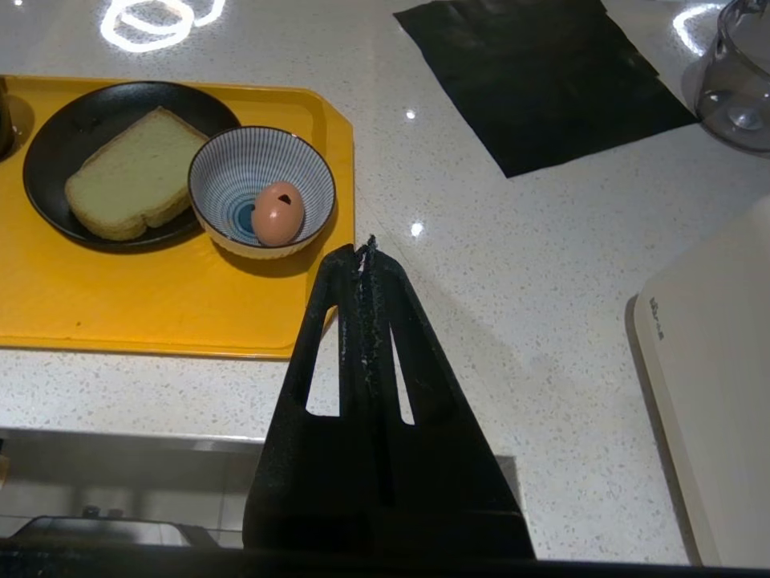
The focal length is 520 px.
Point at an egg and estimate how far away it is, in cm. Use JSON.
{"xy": [276, 219], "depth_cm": 40.2}
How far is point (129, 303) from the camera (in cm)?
42.6
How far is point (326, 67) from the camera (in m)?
0.58
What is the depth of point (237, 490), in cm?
117.3
